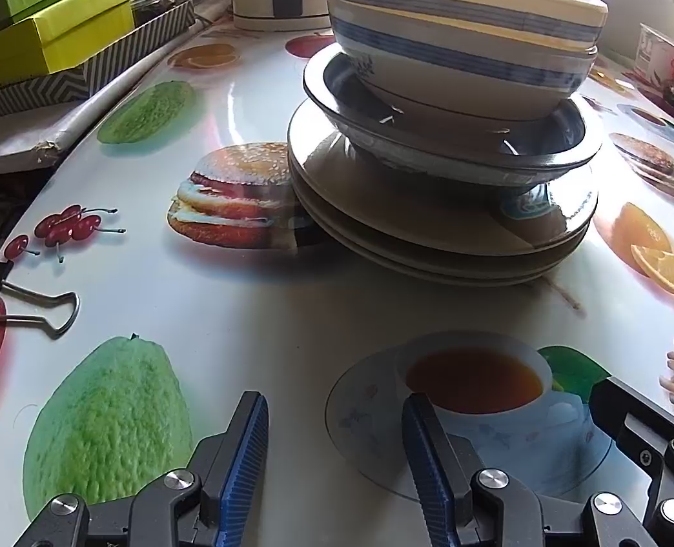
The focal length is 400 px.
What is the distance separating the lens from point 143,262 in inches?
6.44

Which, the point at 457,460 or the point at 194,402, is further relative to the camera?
the point at 194,402

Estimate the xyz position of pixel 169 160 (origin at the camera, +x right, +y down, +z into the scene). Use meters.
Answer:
(-0.097, -0.067, 0.211)

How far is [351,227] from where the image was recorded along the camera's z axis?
5.58 inches

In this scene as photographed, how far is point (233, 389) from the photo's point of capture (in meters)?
0.129

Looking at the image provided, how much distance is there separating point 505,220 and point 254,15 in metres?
0.371

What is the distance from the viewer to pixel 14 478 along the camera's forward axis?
98mm

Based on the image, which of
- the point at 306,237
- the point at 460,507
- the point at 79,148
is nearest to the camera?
the point at 460,507

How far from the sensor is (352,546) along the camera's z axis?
9.7cm

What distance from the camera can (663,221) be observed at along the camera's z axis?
7.64 inches

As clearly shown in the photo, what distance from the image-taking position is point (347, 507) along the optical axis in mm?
104

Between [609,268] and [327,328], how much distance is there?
144mm

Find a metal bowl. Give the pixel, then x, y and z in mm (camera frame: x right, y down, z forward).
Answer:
(451, 155), at (34, -36, 112)

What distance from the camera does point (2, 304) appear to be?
14.8cm

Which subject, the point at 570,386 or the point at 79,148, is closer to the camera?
the point at 570,386

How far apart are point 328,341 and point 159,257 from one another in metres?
0.087

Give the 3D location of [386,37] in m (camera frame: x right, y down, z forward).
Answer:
(0.016, -0.075, 0.108)

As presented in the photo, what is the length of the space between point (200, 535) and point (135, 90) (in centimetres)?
33.8
